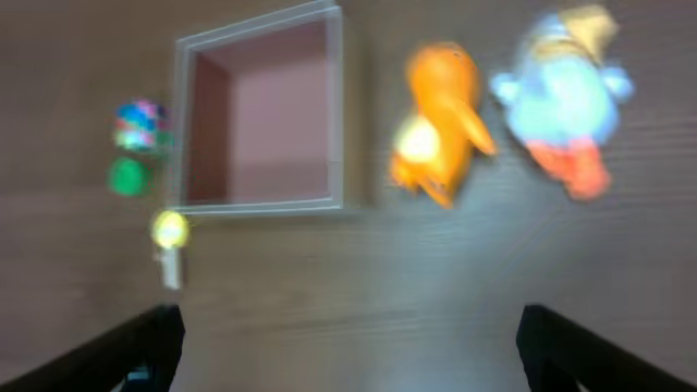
TCP lateral offset to the orange toy at (443, 130) (millimeters; positive means left): -83
the orange toy at (443, 130) along-axis distance ahead of gripper (millimeters): 228
